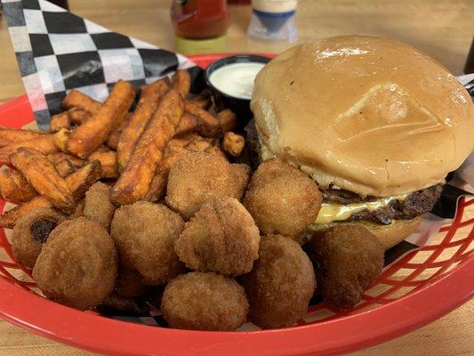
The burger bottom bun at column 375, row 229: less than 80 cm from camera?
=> yes
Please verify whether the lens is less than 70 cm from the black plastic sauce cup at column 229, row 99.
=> yes
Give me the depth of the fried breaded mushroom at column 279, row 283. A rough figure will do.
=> Roughly 33 cm.
